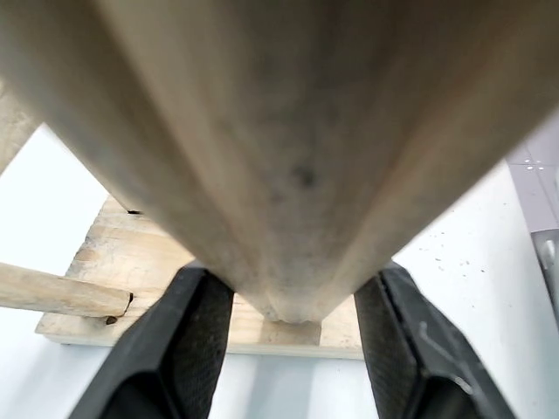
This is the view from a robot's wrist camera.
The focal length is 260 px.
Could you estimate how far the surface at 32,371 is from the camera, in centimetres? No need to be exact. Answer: 18
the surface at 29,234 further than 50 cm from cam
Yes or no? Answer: no
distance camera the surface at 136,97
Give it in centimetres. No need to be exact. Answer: 4
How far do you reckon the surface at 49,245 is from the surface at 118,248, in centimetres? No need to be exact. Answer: 12
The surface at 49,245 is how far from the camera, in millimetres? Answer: 236
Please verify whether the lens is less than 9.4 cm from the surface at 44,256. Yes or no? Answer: no
